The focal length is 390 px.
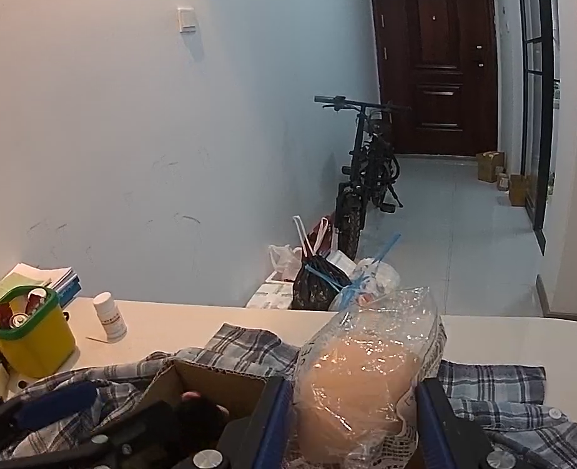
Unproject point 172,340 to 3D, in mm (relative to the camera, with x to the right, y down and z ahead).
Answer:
(-151, 128, 459)

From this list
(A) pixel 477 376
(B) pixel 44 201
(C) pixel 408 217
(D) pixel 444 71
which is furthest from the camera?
(D) pixel 444 71

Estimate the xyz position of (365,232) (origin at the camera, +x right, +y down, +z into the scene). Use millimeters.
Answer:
(475, -15, 2350)

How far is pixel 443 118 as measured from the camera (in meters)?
3.54

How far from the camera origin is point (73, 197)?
83.9cm

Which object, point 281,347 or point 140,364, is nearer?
point 140,364

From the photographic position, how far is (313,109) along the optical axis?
2.18 m

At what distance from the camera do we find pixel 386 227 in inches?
93.33

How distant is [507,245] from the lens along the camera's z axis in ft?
6.41

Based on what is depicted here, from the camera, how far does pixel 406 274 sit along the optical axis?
1.86 metres

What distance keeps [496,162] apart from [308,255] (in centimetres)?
224.2

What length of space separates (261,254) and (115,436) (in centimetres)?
155.6

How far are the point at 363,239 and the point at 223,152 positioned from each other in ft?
3.80

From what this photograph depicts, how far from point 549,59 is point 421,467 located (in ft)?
7.47

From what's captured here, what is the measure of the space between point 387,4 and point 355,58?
40.14 inches

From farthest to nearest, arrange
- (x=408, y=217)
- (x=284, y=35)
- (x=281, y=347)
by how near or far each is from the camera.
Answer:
(x=408, y=217) → (x=284, y=35) → (x=281, y=347)

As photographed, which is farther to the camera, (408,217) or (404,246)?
(408,217)

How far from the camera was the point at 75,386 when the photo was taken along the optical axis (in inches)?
7.69

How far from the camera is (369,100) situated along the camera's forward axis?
133.16 inches

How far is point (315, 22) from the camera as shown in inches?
83.83

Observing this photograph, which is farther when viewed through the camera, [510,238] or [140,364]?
[510,238]

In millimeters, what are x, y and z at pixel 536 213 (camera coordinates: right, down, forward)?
(1541, -181, 2056)

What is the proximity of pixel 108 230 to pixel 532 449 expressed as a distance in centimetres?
100.1
